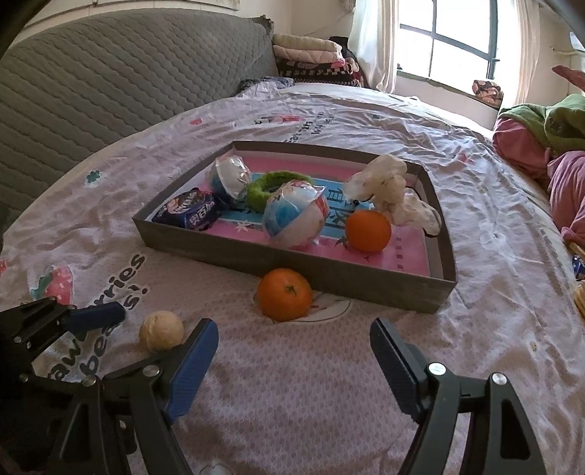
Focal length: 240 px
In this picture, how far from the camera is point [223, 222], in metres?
0.246 metres
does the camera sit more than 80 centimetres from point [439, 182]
Nope
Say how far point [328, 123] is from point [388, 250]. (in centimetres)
42.5 centimetres
